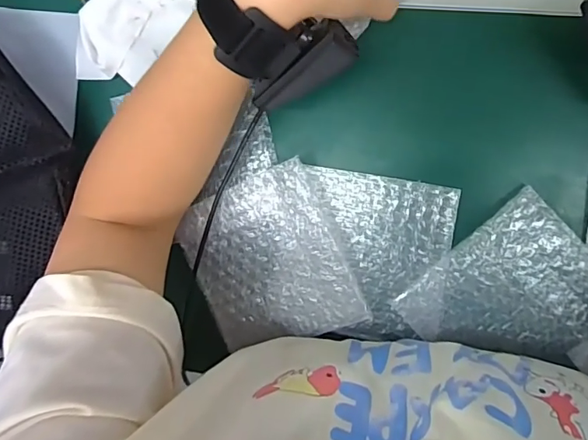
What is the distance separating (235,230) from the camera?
35.2cm

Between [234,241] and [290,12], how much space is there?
0.588 ft

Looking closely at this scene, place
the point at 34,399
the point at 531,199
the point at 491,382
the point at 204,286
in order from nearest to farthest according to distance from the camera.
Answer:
1. the point at 34,399
2. the point at 491,382
3. the point at 531,199
4. the point at 204,286

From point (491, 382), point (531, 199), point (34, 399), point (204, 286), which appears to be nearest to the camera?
point (34, 399)

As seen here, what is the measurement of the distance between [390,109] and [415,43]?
0.050 meters

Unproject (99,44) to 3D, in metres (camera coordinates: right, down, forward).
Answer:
(-0.151, -0.137, 0.350)

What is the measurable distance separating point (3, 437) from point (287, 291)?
0.184 meters

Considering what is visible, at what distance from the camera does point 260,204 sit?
34.3 centimetres

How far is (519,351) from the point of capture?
329 millimetres

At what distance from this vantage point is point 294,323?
0.356 meters

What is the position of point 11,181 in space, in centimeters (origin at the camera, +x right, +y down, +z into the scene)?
(-21.0, -3.0, 35.1)

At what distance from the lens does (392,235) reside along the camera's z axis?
1.112 feet

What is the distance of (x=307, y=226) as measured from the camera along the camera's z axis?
334 mm

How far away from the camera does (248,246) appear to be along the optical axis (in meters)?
0.353

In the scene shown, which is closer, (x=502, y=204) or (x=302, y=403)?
(x=302, y=403)

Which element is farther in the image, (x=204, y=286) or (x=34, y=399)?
(x=204, y=286)

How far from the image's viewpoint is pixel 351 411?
0.273 metres

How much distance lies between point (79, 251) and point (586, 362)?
0.337 metres

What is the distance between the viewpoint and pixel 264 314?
0.364m

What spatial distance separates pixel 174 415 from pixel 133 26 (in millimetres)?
272

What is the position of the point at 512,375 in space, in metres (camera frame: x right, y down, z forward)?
(0.127, 0.089, 0.280)

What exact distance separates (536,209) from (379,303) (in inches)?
4.99

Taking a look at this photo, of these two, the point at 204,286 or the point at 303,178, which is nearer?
the point at 303,178
